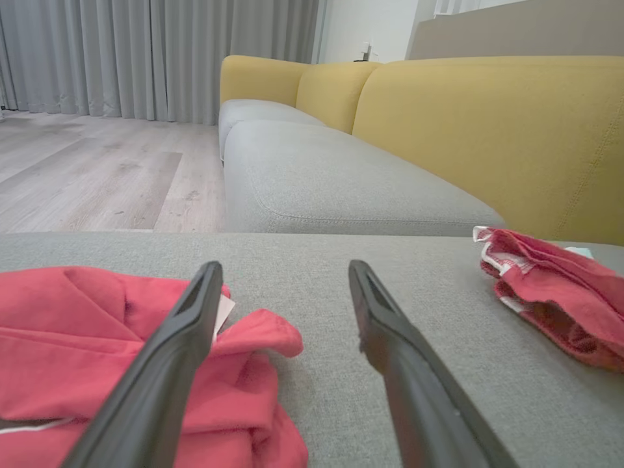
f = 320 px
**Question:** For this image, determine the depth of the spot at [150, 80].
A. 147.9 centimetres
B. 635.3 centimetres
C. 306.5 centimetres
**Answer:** C. 306.5 centimetres

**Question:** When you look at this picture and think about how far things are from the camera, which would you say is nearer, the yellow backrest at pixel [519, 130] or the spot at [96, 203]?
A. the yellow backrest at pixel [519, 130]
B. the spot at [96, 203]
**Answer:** A. the yellow backrest at pixel [519, 130]

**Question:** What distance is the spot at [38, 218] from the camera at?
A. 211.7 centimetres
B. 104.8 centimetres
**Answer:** B. 104.8 centimetres

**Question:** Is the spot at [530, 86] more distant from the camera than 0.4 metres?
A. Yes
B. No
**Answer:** A. Yes

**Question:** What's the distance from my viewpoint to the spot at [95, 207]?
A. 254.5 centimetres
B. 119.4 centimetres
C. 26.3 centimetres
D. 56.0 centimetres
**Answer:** B. 119.4 centimetres

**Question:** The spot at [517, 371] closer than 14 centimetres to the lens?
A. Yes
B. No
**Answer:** B. No

